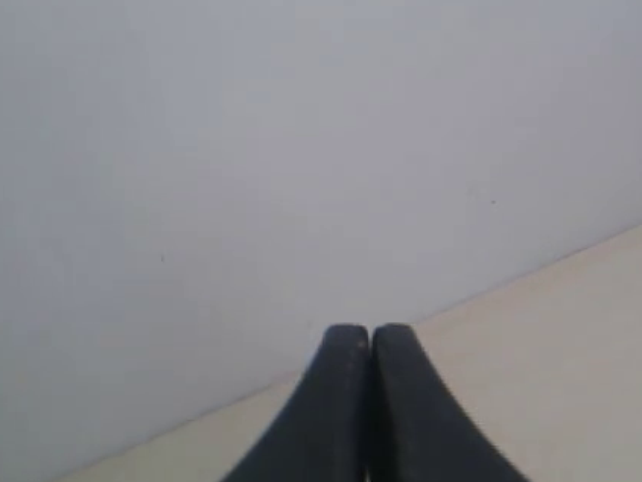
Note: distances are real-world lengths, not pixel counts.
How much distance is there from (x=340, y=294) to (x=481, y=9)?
0.945 ft

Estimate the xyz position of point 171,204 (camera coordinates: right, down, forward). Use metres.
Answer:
(-0.132, -0.033, 0.674)

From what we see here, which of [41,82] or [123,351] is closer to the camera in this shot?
[41,82]

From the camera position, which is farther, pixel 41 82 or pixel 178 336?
pixel 178 336

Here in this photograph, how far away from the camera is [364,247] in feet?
2.273

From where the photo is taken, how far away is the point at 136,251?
0.690 m

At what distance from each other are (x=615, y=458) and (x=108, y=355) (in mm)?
464

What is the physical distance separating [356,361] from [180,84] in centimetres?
56.3

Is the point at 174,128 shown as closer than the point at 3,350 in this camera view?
Yes

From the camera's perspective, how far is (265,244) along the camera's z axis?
0.690 metres

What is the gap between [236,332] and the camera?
724mm

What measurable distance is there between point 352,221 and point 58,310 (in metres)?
0.279

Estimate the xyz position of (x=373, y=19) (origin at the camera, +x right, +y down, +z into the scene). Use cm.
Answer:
(4.4, -18.6, 61.2)

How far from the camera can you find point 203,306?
71.2 centimetres

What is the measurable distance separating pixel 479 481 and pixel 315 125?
0.585 metres

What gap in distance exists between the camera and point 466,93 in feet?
2.096

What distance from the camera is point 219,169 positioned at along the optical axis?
66.2cm

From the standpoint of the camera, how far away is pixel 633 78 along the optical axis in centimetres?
63.5

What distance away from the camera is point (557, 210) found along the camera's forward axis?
682 mm

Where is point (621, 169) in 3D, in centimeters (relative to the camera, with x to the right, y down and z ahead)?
(27.4, -6.5, 66.8)

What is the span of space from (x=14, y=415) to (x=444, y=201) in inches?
17.85
